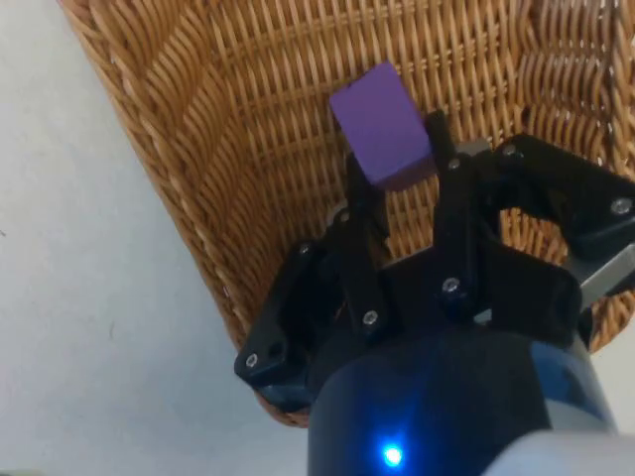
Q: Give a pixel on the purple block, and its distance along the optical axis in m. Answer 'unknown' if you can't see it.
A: 383,126, 0.236 m
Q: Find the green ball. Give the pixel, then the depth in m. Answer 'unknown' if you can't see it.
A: unknown
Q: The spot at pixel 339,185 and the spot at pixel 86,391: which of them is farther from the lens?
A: spot at pixel 86,391
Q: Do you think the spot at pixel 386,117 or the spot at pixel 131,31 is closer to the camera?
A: spot at pixel 131,31
